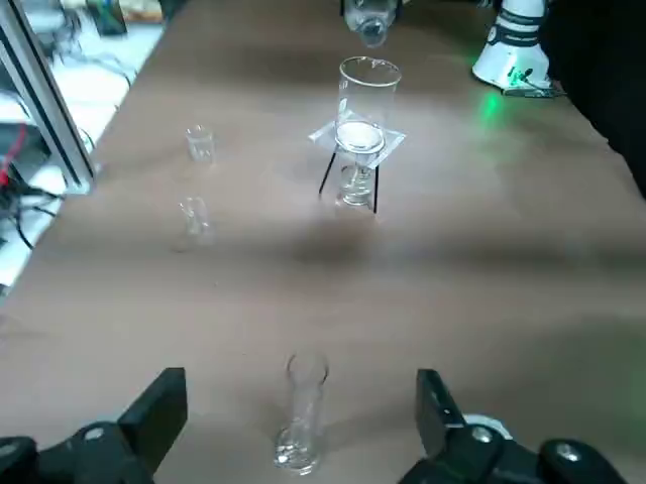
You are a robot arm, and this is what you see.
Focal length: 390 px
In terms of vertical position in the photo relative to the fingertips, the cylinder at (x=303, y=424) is further down.
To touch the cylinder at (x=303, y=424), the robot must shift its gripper 2 centimeters to the left, 20 centimeters down and 29 centimeters forward.
